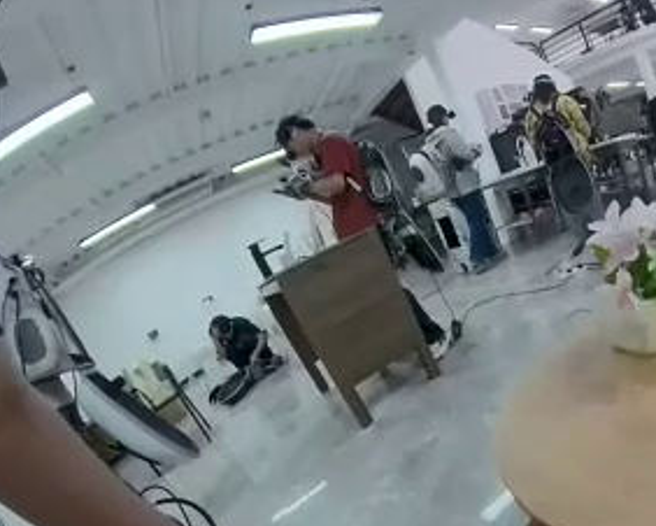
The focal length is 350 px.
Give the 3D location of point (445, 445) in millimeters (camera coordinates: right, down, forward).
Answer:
(392, 635, 1070)

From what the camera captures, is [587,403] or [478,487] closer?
[587,403]

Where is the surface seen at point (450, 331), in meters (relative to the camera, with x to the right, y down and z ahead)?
(0.754, 0.411, 2.093)

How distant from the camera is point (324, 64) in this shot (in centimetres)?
419.5

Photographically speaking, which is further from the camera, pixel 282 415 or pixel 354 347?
pixel 282 415

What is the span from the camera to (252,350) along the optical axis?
3.897m

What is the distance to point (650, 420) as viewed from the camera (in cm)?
22.6

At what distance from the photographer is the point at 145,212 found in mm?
5422

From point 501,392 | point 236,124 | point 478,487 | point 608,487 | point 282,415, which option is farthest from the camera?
point 236,124

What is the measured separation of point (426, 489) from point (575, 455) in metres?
0.843

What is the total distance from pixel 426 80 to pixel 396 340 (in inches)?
165.40

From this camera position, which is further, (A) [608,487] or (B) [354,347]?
(B) [354,347]

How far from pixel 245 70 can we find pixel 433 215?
2803mm

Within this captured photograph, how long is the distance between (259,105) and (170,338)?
3361 millimetres

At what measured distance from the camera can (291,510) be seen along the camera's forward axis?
1.195 m

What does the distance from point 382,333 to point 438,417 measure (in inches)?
18.02

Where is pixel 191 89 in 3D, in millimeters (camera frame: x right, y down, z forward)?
(-1426, -1782, 3748)

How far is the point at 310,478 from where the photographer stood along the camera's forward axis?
1.354m

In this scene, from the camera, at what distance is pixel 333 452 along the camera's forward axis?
4.775ft

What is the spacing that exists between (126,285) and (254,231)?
6.589ft

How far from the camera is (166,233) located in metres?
5.403

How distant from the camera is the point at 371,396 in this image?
1.810 metres

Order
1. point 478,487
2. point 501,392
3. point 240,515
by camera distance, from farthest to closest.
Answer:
point 240,515 > point 501,392 > point 478,487
